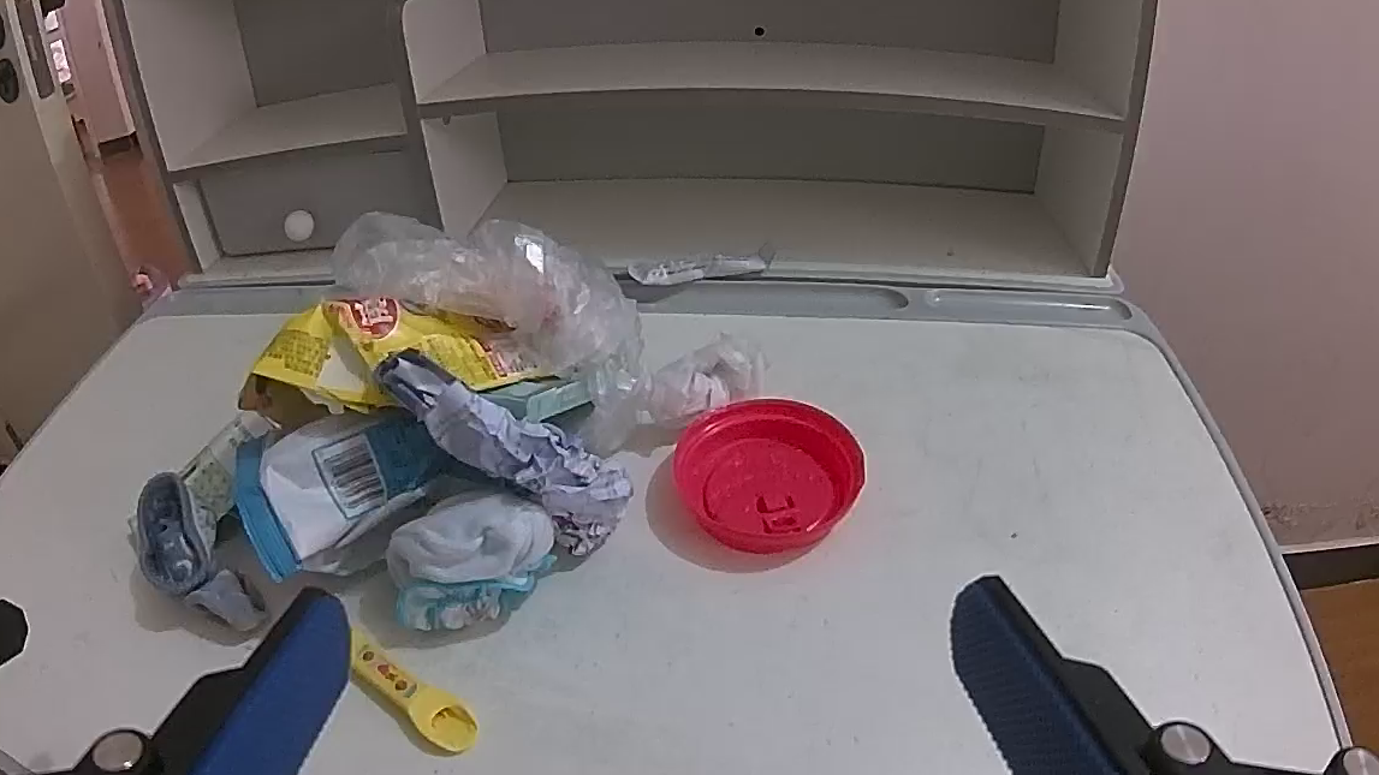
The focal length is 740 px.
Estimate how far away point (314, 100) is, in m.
0.62
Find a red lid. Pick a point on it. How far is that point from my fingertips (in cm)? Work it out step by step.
Where the fingertips would meet: pixel (660, 593), depth ≈ 12.9 cm
Red lid: pixel (765, 472), depth ≈ 34.7 cm
Ahead = object depth - fingertip depth = 34.7 - 12.9 = 21.8 cm
Right of the fingertips ≈ 5.1 cm
Down from the fingertips ≈ 0.3 cm
Distance = √(ahead² + right² + down²) = √(21.8² + 5.1² + 0.3²) = 22.4 cm
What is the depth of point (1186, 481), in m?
0.32
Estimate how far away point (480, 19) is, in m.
0.56
